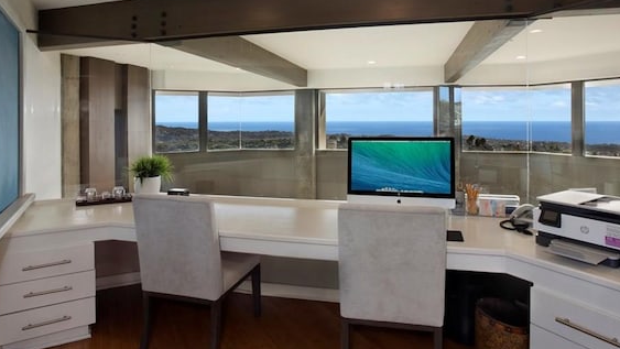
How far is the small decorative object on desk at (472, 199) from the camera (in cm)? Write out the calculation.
Edge pixels: (471, 184), (471, 215)
Real size ≈ 21.0 cm
Size in pixels = 215 − 184 = 31 px
Focal length ≈ 350 px
Distance = focal length × real size / size in pixels = 350 × 21.0 / 31 = 237.1 cm
